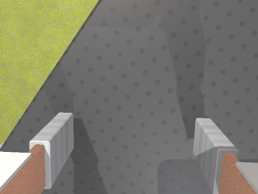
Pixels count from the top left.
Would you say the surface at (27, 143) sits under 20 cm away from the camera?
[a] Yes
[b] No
a

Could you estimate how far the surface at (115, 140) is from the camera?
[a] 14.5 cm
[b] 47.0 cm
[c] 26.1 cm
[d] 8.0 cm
a

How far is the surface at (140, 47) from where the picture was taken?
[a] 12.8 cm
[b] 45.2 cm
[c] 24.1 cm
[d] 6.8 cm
a

